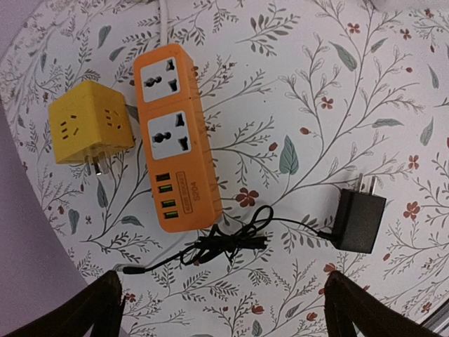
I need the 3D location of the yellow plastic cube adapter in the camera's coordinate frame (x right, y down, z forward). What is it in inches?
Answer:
-4.1, -1.1, 6.7
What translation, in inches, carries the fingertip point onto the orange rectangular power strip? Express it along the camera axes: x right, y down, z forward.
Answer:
-1.1, -1.2, 3.6
